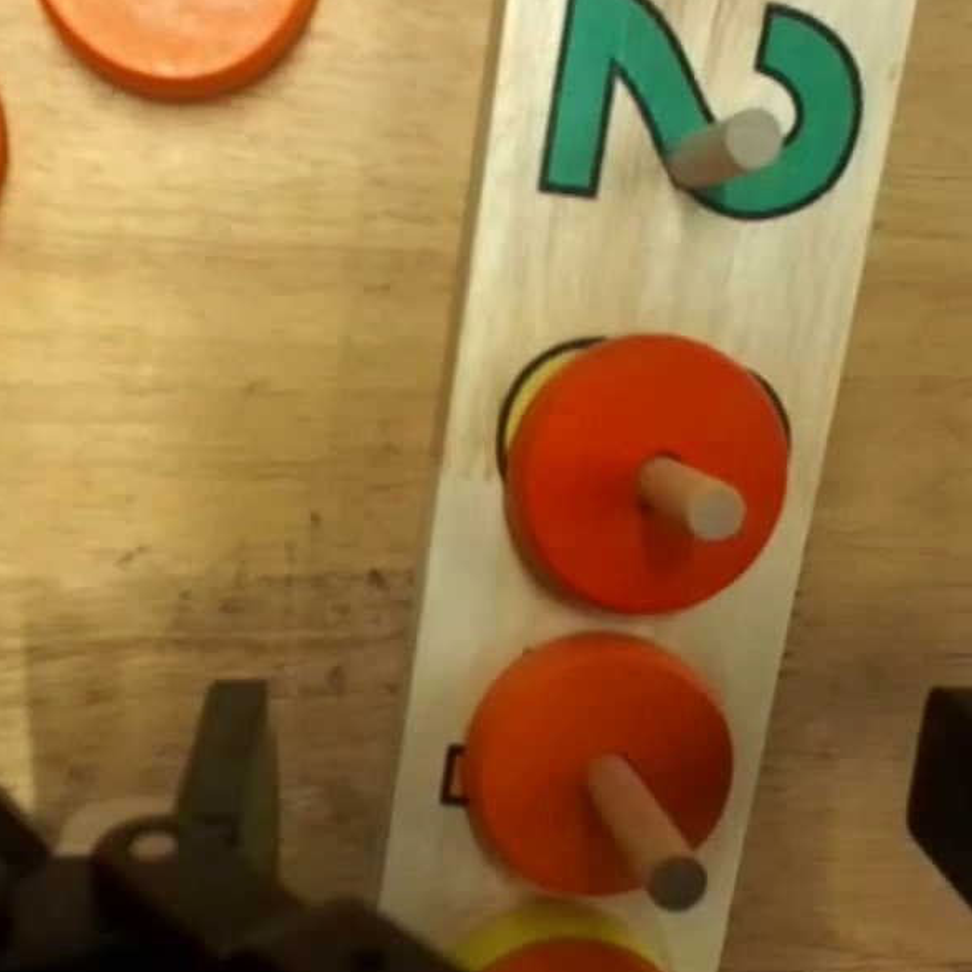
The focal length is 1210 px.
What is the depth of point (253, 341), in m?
0.17
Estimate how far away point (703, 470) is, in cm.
15.6
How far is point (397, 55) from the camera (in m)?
0.16
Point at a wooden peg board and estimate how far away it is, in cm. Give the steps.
Pixel: (609, 257)
Opposite edges: (446, 418), (817, 478)
Apparent size = sqrt((817 - 446)**2 + (478 - 418)**2) = 376 px
True size ~ 5.3 cm
Distance from the camera = focal length * true size / apparent size = 1210 * 5.3 / 376 = 17.1 cm
